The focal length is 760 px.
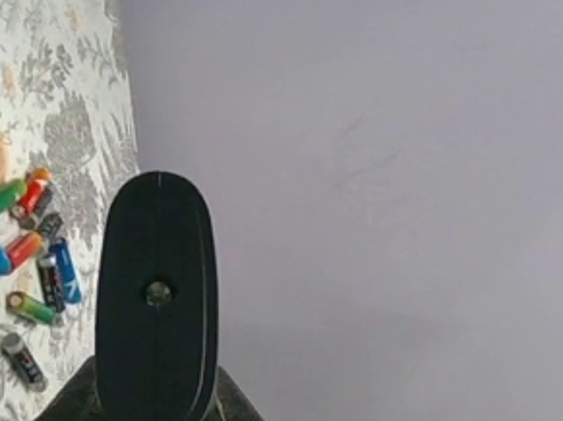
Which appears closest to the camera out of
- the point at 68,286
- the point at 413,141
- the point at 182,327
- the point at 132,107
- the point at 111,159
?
the point at 182,327

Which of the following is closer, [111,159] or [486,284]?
[111,159]

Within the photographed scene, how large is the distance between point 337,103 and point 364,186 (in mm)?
82

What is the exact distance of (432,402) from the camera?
2.628 ft

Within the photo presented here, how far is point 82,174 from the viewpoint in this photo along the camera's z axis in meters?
0.504

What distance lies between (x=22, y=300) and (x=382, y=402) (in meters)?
0.530

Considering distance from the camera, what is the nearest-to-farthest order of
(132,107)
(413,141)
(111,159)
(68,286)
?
(68,286) < (111,159) < (132,107) < (413,141)

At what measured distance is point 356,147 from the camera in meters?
0.734

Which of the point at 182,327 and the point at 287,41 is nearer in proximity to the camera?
the point at 182,327

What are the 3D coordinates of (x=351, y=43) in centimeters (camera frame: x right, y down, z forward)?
(5.9, -14.8, 71.1)

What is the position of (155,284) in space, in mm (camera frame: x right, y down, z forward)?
(-15, 9, 90)

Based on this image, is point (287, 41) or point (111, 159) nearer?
point (111, 159)

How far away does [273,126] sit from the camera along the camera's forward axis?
0.728m

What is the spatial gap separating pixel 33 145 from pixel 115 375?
0.351 metres

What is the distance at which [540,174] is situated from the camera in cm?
74.0

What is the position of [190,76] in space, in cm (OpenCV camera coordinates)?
(-8.6, -12.4, 71.5)

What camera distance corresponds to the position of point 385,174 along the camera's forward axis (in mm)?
740

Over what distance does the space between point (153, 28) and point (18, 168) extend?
351 mm

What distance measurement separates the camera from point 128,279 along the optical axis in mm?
89

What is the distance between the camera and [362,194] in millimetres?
745

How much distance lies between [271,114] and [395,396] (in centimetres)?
31.9

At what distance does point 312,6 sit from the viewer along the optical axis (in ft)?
2.307

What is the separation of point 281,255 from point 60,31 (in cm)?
35.1
